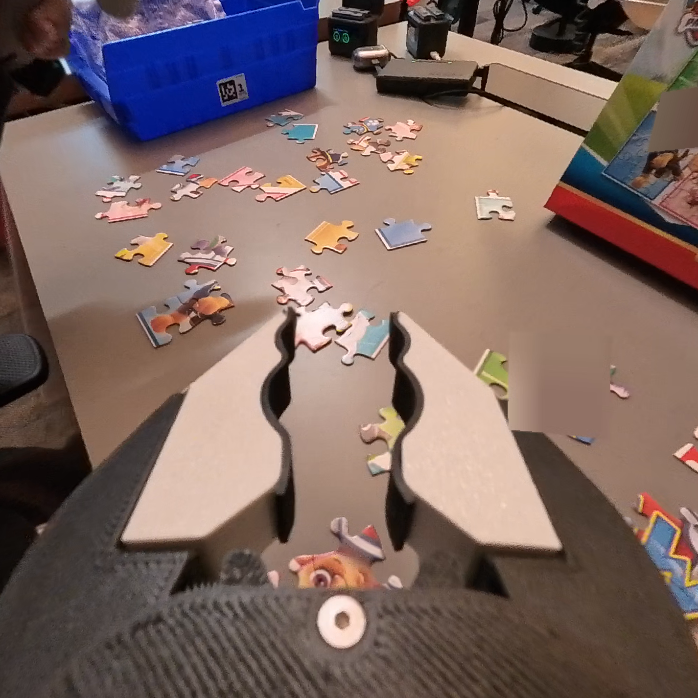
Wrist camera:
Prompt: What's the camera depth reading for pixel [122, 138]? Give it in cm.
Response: 49.8

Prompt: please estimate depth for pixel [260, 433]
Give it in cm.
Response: 8.2

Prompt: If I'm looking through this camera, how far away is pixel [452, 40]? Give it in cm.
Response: 69.6

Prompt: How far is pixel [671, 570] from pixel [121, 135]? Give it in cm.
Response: 66.7

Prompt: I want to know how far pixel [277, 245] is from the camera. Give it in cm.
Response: 35.8

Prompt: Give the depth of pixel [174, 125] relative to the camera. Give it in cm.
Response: 49.7

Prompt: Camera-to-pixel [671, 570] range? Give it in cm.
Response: 19.3

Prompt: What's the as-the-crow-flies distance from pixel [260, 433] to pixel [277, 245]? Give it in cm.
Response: 30.2

